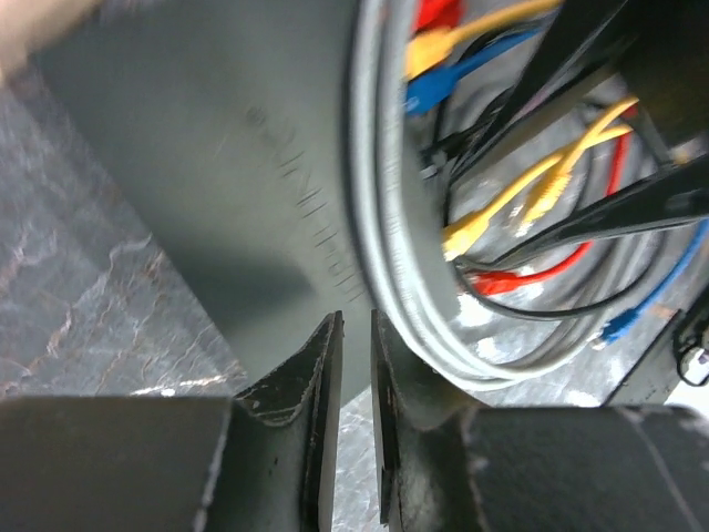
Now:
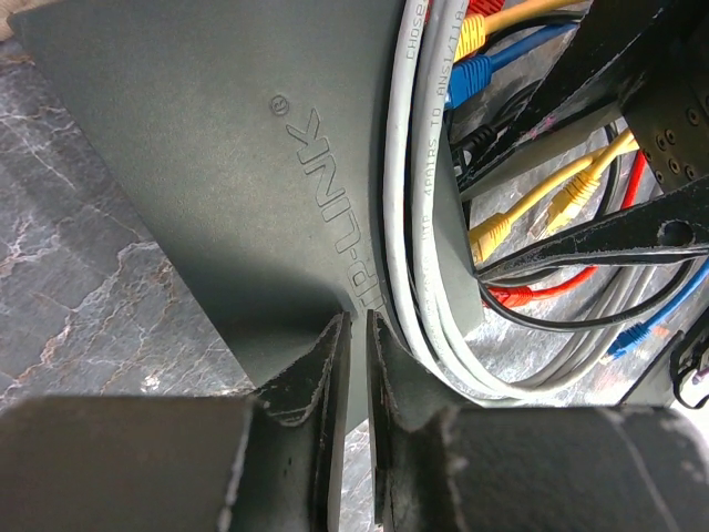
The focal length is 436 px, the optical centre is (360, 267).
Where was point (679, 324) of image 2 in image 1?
[678, 302]
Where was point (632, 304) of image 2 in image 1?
[620, 287]
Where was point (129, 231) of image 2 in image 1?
[118, 233]
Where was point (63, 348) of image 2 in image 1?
[66, 340]
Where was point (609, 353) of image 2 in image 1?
[602, 338]
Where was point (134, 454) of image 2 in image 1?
on the gripper
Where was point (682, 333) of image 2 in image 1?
[683, 311]
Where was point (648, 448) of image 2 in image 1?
on the gripper
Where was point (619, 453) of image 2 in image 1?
on the gripper
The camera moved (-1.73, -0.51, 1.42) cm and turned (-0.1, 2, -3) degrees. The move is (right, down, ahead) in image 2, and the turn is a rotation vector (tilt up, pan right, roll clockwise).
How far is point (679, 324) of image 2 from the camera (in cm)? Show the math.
Match in image 1: (678, 302)
Lens distortion: small
Corrected for the turn = (678, 302) rotated by (0.1, -2, 3) degrees = (653, 316)
Disparity in x = 653 - 679 = -26 px
Pixels from centre = 653 - 360 = 293 px
Depth = (focal length * move right - pixels from centre * move ahead) / disparity = (436 * (-1.73) - 293 * 1.42) / (-26) = (-754.28 - 416.06) / (-26) = -1170.34 / (-26) = 45.0 cm
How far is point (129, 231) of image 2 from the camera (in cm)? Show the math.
Match in image 1: (118, 233)
Lens distortion: small
Corrected for the turn = (118, 233) rotated by (0.1, -2, 3) degrees = (100, 218)
Disparity in x = 100 - 129 = -29 px
Pixels from centre = 100 - 360 = -260 px
Depth = (focal length * move right - pixels from centre * move ahead) / disparity = (436 * (-1.73) - (-260) * 1.42) / (-29) = (-754.28 - (-369.2)) / (-29) = -385.08 / (-29) = 13.3 cm
